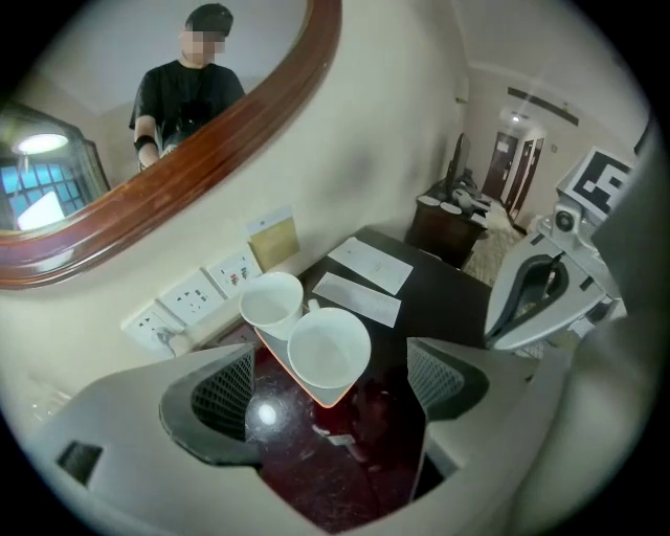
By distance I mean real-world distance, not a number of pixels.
* **est. distance the spot at pixel (366, 139) to the spot at pixel (425, 139):** 62.6 centimeters.
* **nearer of the spot at pixel (445, 141) and the spot at pixel (425, 139):** The spot at pixel (425, 139).
* **the spot at pixel (375, 269) ↔ the spot at pixel (426, 267) distance:** 15.4 centimeters.
* **distant one of the spot at pixel (391, 270), the spot at pixel (379, 387):** The spot at pixel (391, 270).
* **distance camera to the spot at pixel (426, 267):** 40.5 centimeters.
* **the spot at pixel (375, 269) range from camera:** 40.4 centimeters.
* **lens-to-spot at pixel (366, 139) distance:** 36.4 centimeters.
* **measured distance the spot at pixel (379, 387) to the spot at pixel (445, 141):** 181.9 centimeters.
